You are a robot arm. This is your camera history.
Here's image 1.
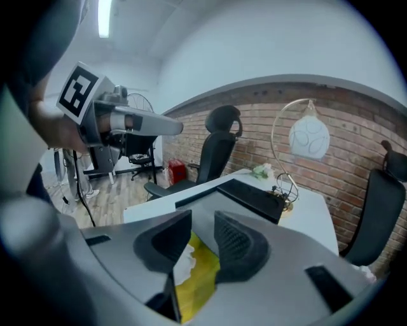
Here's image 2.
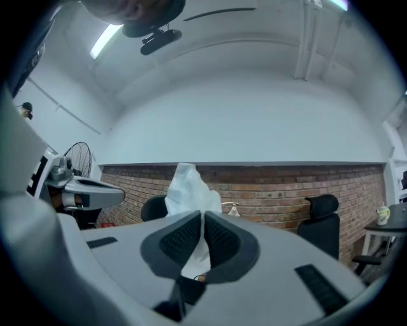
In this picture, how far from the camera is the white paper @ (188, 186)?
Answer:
The z-distance from the camera to the white paper @ (188, 186) is 5.0 in.
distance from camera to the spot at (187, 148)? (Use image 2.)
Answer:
As far as I can tell, the spot at (187, 148) is 31.9 in from the camera.
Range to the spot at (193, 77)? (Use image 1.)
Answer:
The depth at the spot at (193, 77) is 36.2 in.
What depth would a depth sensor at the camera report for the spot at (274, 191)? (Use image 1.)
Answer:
The camera sees the spot at (274, 191) at a depth of 14.3 in.
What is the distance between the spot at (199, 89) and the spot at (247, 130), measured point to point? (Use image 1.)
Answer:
The spot at (199, 89) and the spot at (247, 130) sit about 26.6 in from each other.
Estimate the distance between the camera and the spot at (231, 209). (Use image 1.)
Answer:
Measured from the camera, the spot at (231, 209) is 8.9 in away.
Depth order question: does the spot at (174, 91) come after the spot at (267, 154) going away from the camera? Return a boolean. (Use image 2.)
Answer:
True
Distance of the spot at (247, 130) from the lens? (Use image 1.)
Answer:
The spot at (247, 130) is at a depth of 28.2 in.
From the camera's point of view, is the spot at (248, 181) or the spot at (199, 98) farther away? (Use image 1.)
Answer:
When the spot at (199, 98) and the spot at (248, 181) are compared by camera distance, the farther is the spot at (199, 98).
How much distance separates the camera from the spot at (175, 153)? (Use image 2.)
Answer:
Along the camera's viewing axis, the spot at (175, 153) is 32.8 in out.
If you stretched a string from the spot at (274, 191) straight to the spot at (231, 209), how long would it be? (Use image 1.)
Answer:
The straight-line distance between the spot at (274, 191) and the spot at (231, 209) is 10.9 in.
